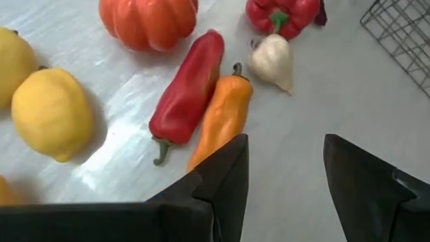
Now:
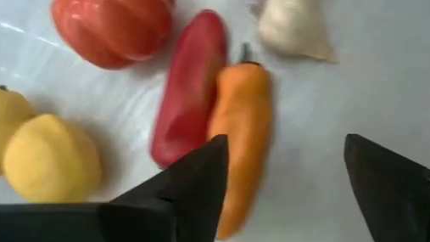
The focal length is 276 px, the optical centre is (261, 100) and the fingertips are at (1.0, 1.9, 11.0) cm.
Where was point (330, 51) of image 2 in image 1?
[291, 86]
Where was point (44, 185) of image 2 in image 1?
[54, 127]
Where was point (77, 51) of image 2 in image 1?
[113, 27]
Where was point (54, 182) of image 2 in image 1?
[64, 126]
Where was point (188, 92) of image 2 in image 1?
[194, 85]
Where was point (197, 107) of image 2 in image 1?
[198, 98]
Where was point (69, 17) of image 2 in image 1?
[126, 1]
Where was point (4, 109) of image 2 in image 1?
[21, 50]
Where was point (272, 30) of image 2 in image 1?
[264, 61]
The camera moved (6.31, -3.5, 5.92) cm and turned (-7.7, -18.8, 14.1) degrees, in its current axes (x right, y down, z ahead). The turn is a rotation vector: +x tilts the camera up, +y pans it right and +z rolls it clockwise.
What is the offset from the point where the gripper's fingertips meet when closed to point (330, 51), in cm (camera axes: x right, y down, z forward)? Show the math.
In image 1: (291, 86)
Lens distortion: small
With the camera's turn undone = (291, 86) rotated by (7.7, 18.8, -14.1) degrees = (380, 25)
Parallax in x = 380 - 330 = 50 px
Pixels from centre = 380 - 261 = 119 px
Depth = (focal length · move right - pixels from centre · move ahead) / parallax = (276 · 6.31 - 119 · 5.92) / 50 = (1741.56 - 704.48) / 50 = 1037.08 / 50 = 20.7 cm
Right of the camera = (x - centre x) · depth / focal length = (330 - 261) · 20.7 / 276 = 5.2 cm
Down from the camera = (y - centre y) · depth / focal length = (51 - 100) · 20.7 / 276 = -3.7 cm
From the fingertips = (right, down, depth) - fingertips = (5.2, -3.7, 20.7) - (1.0, 1.9, 11.0) = (4.2, -5.6, 9.7) cm
Between the fingers? no
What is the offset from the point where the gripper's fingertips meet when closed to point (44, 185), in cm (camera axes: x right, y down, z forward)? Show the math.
In image 1: (54, 127)
Lens distortion: small
With the camera's turn undone = (54, 127) rotated by (7.7, 18.8, -14.1) degrees = (178, 120)
Parallax in x = 178 - 44 = 134 px
Pixels from centre = 178 - 261 = -83 px
Depth = (focal length · move right - pixels from centre · move ahead) / parallax = (276 · 6.31 - (-83) · 5.92) / 134 = (1741.56 - (-491.36)) / 134 = 2232.92 / 134 = 16.7 cm
Right of the camera ≈ -13.4 cm
Down from the camera ≈ 5.2 cm
From the fingertips = (right, down, depth) - fingertips = (-13.4, 5.2, 16.7) - (1.0, 1.9, 11.0) = (-14.4, 3.3, 5.7) cm
Between the fingers? no
